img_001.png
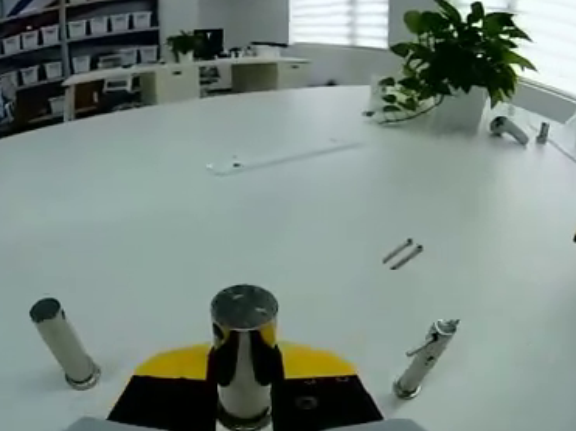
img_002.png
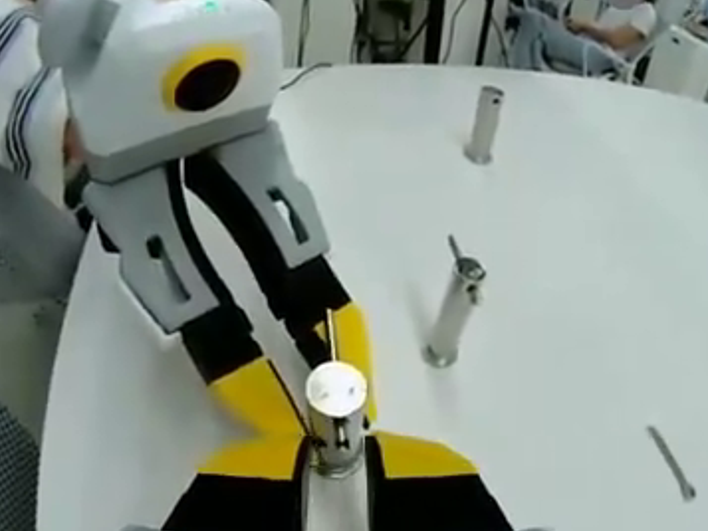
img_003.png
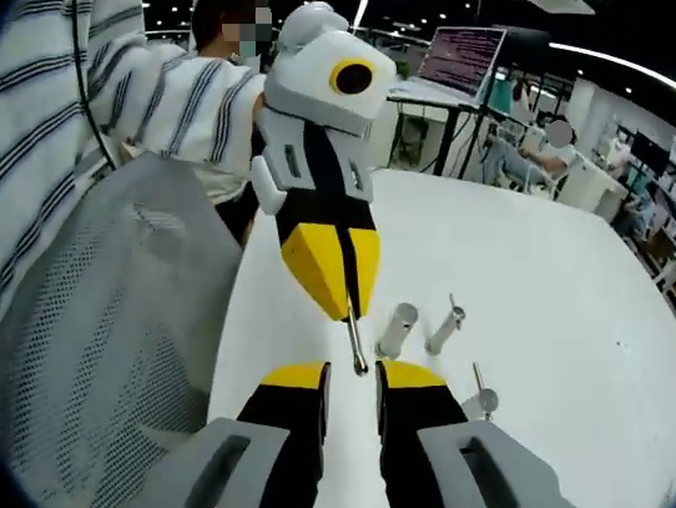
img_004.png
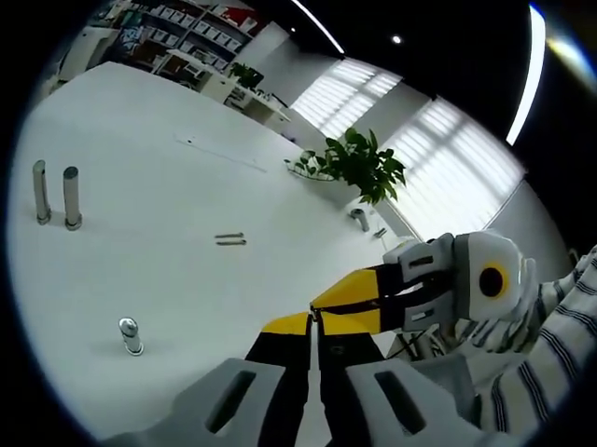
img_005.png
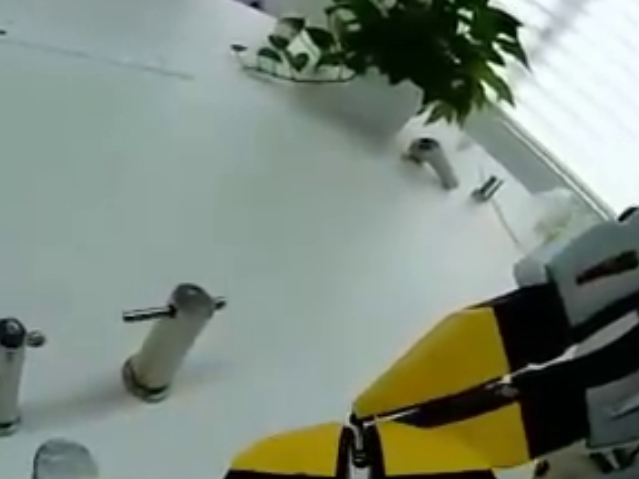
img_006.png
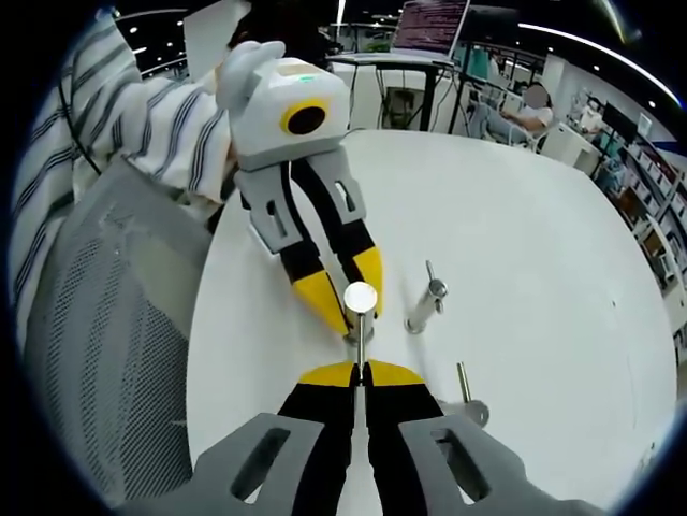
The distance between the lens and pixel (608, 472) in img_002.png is 0.159 m.
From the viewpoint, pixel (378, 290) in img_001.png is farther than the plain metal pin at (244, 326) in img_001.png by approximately 0.171 m.
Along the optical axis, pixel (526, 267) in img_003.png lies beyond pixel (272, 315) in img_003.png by 0.097 m.
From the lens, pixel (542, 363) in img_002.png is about 0.205 m away.
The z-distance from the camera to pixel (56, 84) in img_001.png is 3.567 m.
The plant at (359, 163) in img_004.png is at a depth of 0.777 m.
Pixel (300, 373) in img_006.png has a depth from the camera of 0.155 m.
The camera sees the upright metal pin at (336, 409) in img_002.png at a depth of 0.118 m.
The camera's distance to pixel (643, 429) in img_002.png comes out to 0.174 m.
